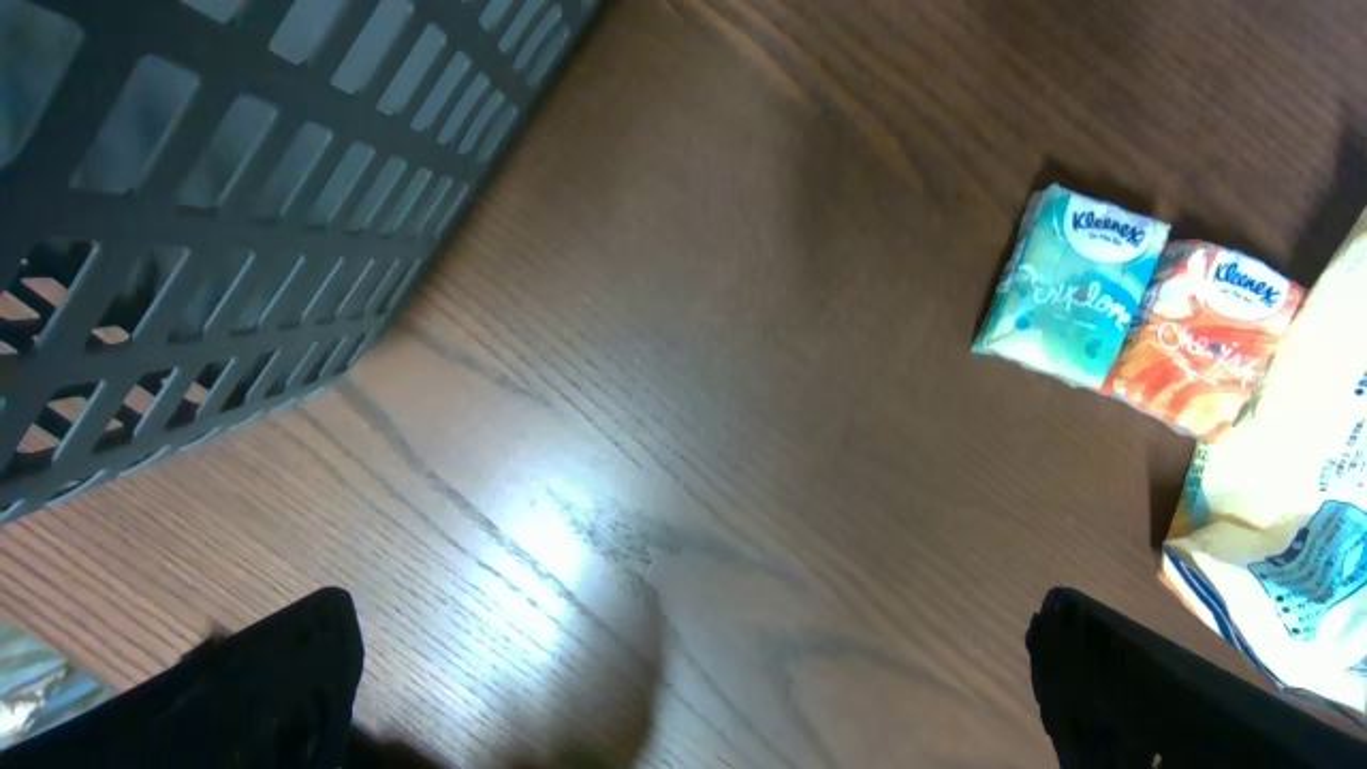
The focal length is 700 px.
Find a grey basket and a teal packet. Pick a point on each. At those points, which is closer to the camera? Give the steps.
Grey basket: at (253, 142), depth ≈ 15.2 cm
Teal packet: at (1090, 246), depth ≈ 28.1 cm
Compare the depths: 15.2 < 28.1
Closer to the camera: grey basket
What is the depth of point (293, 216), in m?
0.186
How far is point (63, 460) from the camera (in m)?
0.161
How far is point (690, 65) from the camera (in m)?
0.309
